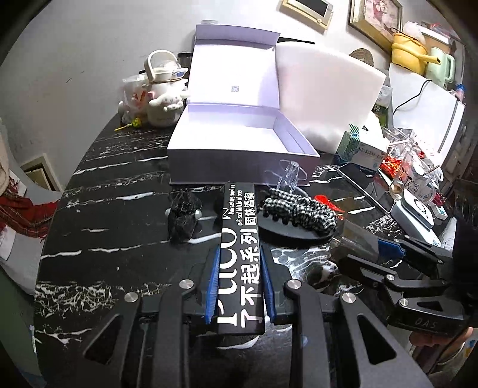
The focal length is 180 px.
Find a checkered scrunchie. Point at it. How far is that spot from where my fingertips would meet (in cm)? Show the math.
Where the fingertips would meet: at (237, 249), depth: about 13.1 cm
Checkered scrunchie: at (306, 212), depth: about 20.0 cm
Forward = object depth - fingertip depth = 20.0 - 13.1 = 6.9 cm
Right of the fingertips: about 7.8 cm
Down from the fingertips: about -2.3 cm
Total distance = sqrt(forward^2 + right^2 + down^2) = sqrt(6.9^2 + 7.8^2 + (-2.3)^2) = 10.7 cm
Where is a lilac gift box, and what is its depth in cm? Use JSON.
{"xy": [233, 134], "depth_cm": 38.8}
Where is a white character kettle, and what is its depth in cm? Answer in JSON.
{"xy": [166, 88], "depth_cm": 31.8}
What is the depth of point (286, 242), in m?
0.208
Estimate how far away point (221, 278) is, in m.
0.099
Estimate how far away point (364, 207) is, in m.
0.274
